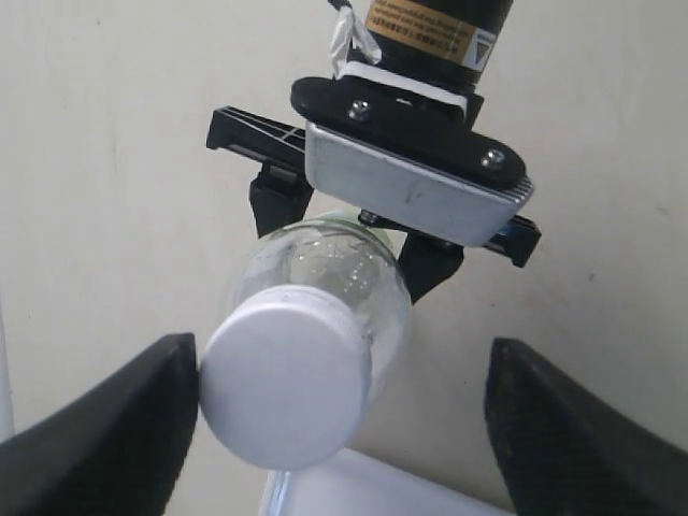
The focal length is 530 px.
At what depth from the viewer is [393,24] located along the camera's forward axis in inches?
8.29

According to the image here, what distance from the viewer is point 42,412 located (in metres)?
0.434

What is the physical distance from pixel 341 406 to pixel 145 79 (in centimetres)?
37.9

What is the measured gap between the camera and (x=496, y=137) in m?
0.328

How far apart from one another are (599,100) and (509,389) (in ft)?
0.848

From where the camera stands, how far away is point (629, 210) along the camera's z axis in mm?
301

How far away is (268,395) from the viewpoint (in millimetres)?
117

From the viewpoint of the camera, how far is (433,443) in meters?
0.327

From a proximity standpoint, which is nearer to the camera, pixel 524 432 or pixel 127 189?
pixel 524 432

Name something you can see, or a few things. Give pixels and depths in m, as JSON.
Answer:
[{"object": "cap", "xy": [285, 376], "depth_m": 0.116}]

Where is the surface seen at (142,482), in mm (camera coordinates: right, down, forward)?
(-34, 42, 92)

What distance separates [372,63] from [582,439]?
160mm

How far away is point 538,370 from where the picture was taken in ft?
0.328

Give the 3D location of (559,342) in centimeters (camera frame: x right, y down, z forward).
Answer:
(12.6, 6.3, 30.8)

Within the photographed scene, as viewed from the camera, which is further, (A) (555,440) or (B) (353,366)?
(B) (353,366)

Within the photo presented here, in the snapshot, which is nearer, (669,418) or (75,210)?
(669,418)

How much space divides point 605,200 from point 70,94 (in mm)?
415

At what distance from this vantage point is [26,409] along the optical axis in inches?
17.33
